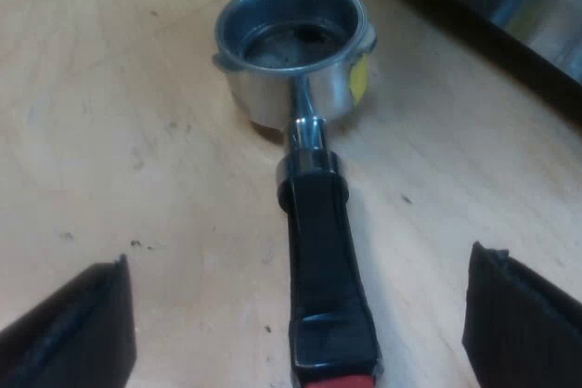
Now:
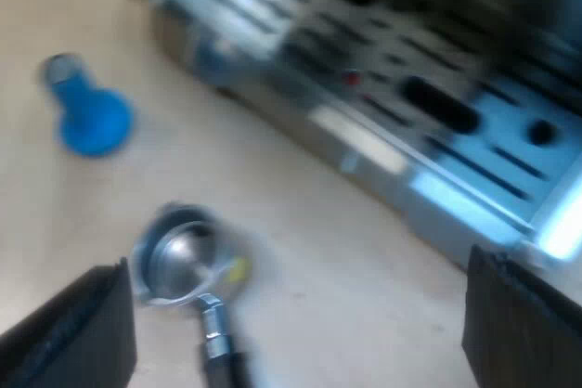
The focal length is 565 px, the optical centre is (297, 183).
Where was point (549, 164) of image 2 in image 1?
out of view
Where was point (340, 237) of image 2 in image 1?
[472, 126]
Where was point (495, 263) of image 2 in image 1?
on the gripper
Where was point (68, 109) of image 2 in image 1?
out of view
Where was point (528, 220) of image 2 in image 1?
out of view
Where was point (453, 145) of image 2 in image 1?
out of view
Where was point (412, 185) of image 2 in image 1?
out of view
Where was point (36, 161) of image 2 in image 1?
out of view
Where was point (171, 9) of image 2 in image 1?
out of view
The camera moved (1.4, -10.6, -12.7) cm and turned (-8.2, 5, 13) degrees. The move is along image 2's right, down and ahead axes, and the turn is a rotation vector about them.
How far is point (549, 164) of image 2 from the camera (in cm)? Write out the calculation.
Same point in image 1: out of view, so can't triangulate
Depth by eye ≈ 30.8 cm
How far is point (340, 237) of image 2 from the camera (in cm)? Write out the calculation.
Same point in image 1: (472, 126)
Lens distortion: small
Corrected for the turn = (472, 126) rotated by (8.2, -5, -13) degrees = (397, 12)
Disparity in y = 12 - 237 = -225 px
Pixels from centre = 12 - 183 = -171 px
Depth = (focal length × move down - pixels from centre × move ahead) / disparity = (565 × (-10.6) - (-171) × (-12.7)) / (-225) = (-5989 - 2171.7) / (-225) = -8160.7 / (-225) = 36.3 cm
